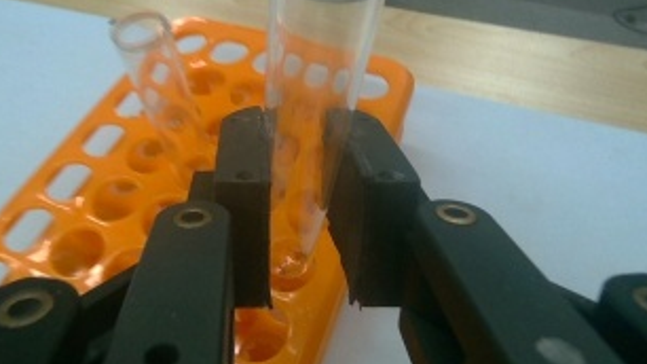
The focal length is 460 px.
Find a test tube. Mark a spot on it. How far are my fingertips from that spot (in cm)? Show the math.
Where the fingertips would meet: pixel (300, 179), depth ~ 11.2 cm
Test tube: pixel (140, 30), depth ~ 12.0 cm
Ahead = object depth - fingertip depth = 12.0 - 11.2 = 0.8 cm
Right of the fingertips ~ -4.1 cm
Down from the fingertips ~ -3.8 cm
Straight-line distance = sqrt(ahead**2 + right**2 + down**2) = sqrt(0.8**2 + (-4.1)**2 + (-3.8)**2) = 5.6 cm
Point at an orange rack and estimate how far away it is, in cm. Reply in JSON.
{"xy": [66, 231], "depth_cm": 16.0}
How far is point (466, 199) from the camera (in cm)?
21.4
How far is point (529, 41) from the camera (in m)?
0.312
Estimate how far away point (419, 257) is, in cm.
7.3
